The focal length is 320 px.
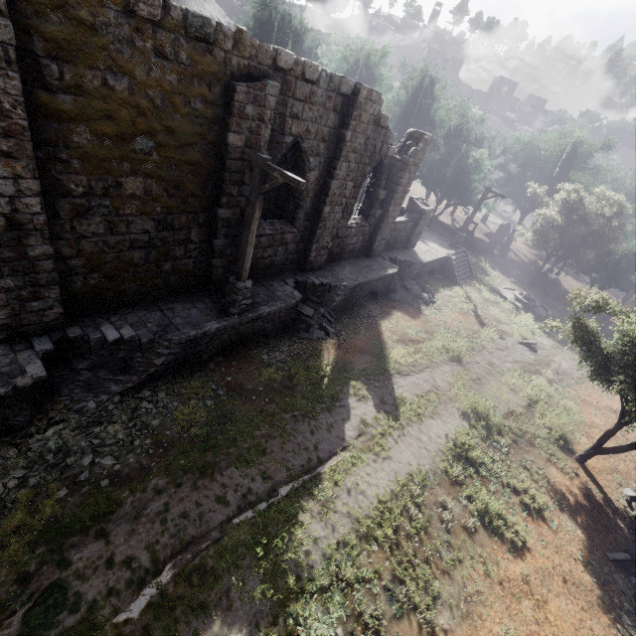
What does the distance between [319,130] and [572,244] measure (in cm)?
2564

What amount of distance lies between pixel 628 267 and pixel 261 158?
32.6 m

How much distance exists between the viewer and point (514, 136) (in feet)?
117

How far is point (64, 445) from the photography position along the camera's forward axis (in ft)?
22.4

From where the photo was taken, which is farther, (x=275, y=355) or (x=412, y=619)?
(x=275, y=355)

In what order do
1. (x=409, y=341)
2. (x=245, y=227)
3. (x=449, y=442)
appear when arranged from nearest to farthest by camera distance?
(x=245, y=227)
(x=449, y=442)
(x=409, y=341)

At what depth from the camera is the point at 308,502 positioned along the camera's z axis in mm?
7496

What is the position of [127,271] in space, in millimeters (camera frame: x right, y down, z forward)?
(-5129, -1245, 8570)

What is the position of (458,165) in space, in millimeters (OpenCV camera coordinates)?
(13549, -14698, 30641)

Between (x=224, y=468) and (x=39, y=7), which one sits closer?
(x=39, y=7)

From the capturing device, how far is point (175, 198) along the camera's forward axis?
329 inches

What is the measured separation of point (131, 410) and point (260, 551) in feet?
14.8

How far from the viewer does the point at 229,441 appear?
316 inches

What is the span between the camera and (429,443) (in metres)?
10.1

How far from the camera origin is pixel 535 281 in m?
29.5

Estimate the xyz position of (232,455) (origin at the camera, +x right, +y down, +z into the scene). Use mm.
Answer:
(-2101, 3364, 7773)

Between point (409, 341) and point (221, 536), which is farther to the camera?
point (409, 341)

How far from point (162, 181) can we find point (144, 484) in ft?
22.9

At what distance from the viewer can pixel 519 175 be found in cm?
3684

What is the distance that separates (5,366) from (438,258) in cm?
2183

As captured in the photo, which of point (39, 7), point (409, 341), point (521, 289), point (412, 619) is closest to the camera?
point (39, 7)

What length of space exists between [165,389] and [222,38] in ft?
28.2

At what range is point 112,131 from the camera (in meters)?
6.59
